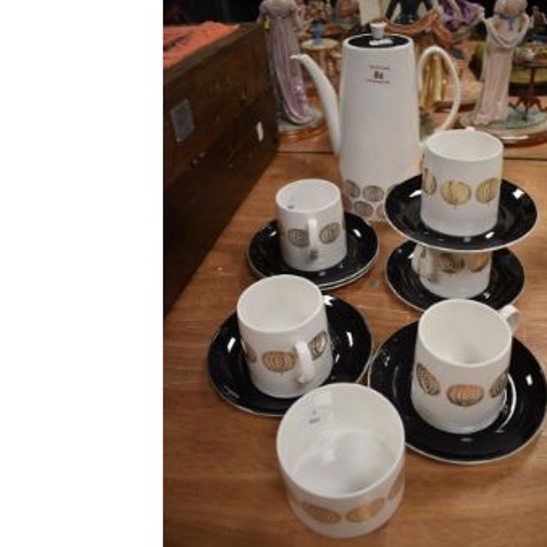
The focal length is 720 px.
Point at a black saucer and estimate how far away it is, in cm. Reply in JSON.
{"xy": [478, 442], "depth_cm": 53.1}
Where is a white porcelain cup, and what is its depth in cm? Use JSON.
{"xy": [342, 459], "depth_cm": 52.9}
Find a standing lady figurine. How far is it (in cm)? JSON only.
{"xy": [281, 54], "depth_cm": 93.4}
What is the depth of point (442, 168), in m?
0.61
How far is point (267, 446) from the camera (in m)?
0.55
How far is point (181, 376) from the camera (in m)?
0.60
